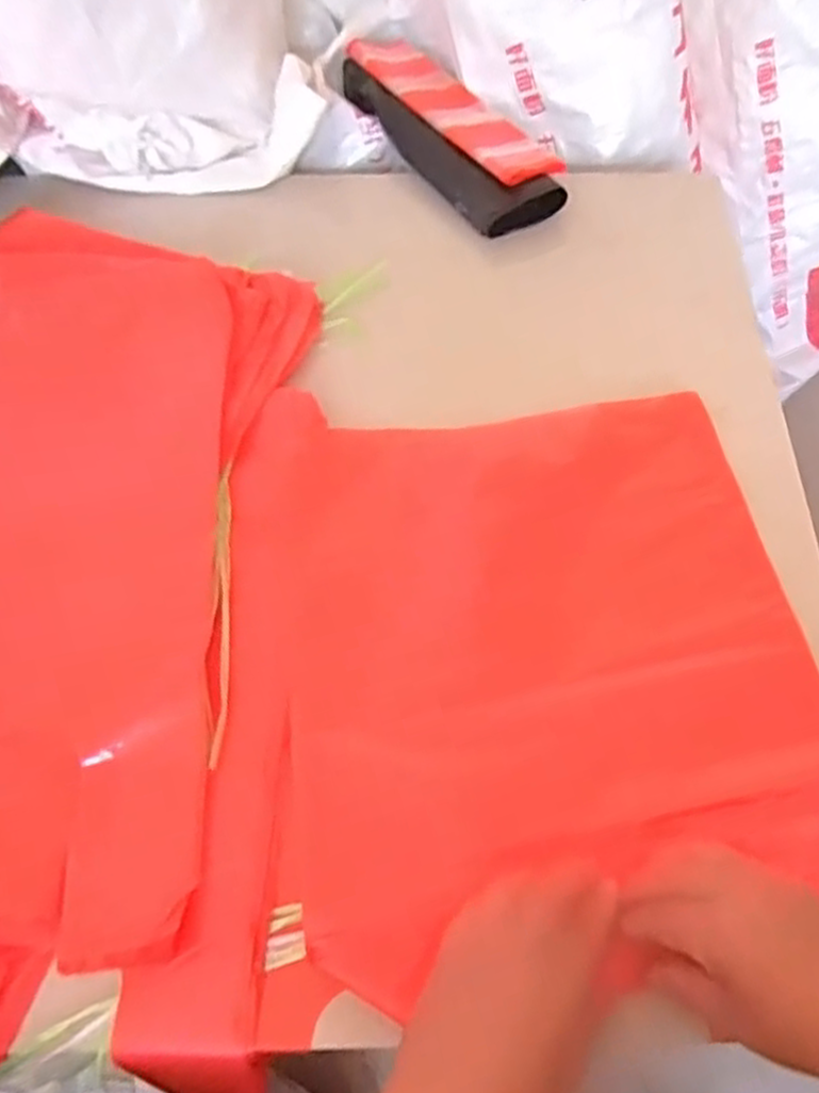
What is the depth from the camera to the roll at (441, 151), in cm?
80.7
